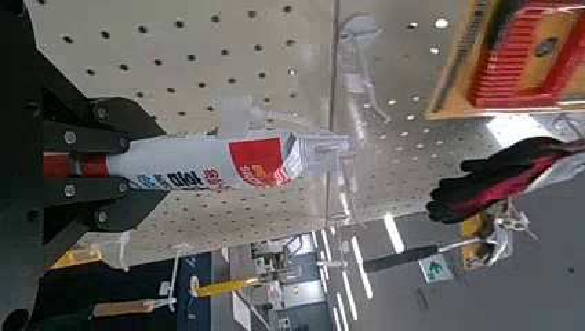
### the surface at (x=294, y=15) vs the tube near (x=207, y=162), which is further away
The more distant is the surface at (x=294, y=15).

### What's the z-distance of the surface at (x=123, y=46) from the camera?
I'd estimate 24.1 centimetres.

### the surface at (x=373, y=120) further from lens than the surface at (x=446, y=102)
Yep.

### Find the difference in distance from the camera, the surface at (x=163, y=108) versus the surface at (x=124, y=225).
17.4 centimetres.

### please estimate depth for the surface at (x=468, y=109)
Looks like 24.1 centimetres.

